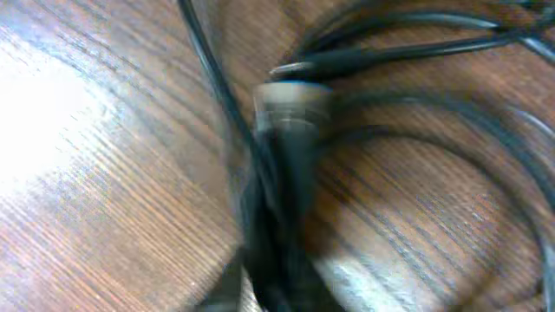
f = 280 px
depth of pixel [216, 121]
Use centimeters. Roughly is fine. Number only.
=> 10
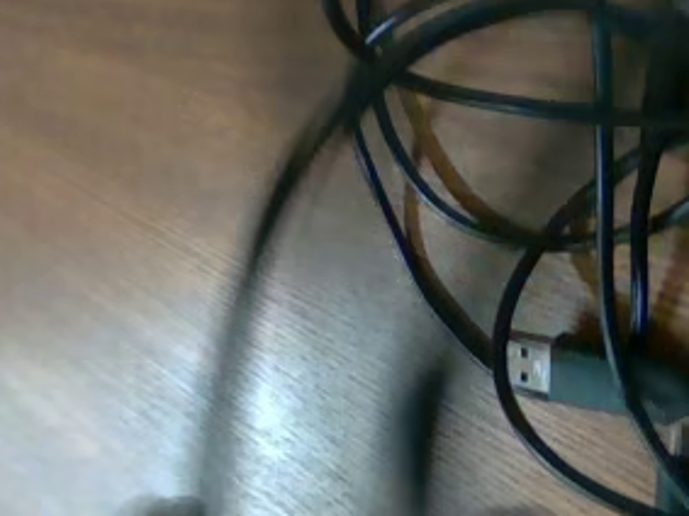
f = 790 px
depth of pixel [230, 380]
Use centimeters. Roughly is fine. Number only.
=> 27
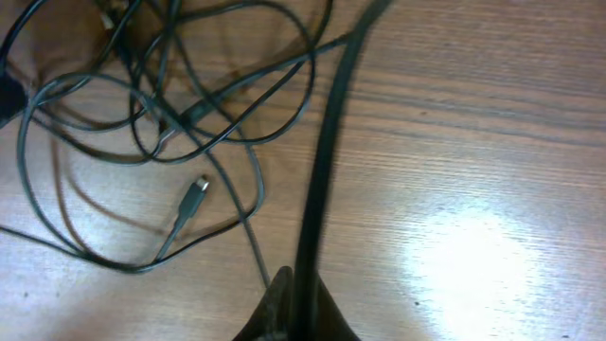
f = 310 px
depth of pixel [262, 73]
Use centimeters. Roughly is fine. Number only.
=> 19
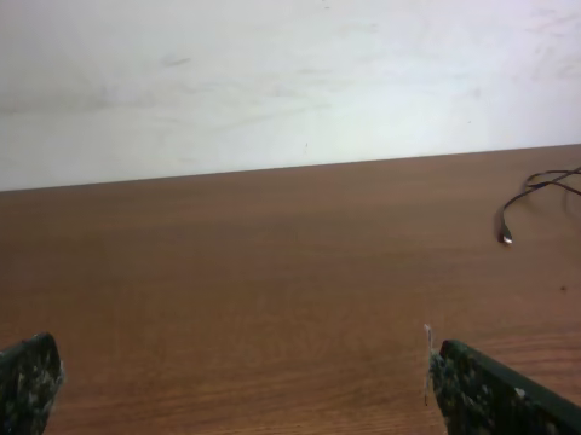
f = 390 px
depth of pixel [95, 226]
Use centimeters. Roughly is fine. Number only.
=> 48
